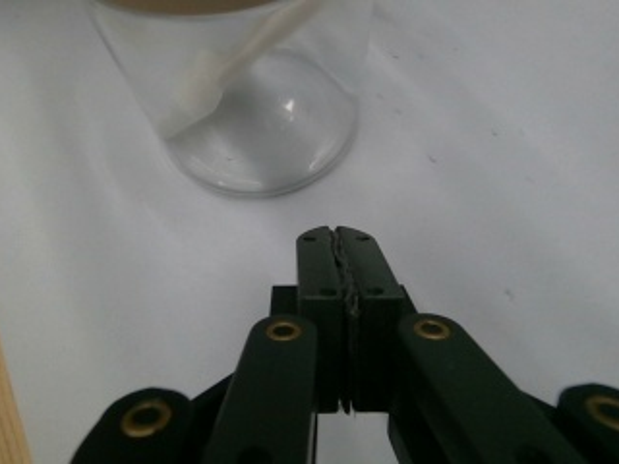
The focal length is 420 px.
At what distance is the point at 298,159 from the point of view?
0.159m

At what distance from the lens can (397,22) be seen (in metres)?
0.189

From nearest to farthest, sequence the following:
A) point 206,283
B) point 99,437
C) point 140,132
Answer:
point 99,437 → point 206,283 → point 140,132

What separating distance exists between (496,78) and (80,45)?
0.599 ft

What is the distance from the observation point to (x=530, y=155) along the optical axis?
15.9cm

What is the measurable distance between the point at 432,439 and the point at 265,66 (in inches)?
6.20

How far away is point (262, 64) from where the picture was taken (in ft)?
0.583

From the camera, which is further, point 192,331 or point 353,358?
point 192,331

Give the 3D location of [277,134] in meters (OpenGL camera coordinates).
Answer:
(-0.013, 0.038, -0.164)

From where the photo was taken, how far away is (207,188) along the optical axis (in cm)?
15.5

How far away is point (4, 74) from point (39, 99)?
2.5cm

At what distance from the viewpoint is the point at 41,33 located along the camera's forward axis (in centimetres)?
19.0

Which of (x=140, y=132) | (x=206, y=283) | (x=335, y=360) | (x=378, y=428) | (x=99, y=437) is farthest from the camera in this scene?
(x=140, y=132)

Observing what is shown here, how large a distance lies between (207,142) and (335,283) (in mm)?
103

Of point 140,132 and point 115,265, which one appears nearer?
point 115,265

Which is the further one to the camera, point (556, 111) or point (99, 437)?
point (556, 111)

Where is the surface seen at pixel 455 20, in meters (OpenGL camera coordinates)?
(0.065, 0.095, -0.189)

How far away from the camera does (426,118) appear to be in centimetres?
16.6

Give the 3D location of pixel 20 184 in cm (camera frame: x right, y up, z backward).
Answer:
(-11.1, 1.8, -15.7)

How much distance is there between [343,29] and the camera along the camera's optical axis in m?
0.187

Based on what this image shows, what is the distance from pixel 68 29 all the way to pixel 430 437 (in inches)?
8.72

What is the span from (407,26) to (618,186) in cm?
10.7

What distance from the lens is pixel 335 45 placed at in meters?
0.183
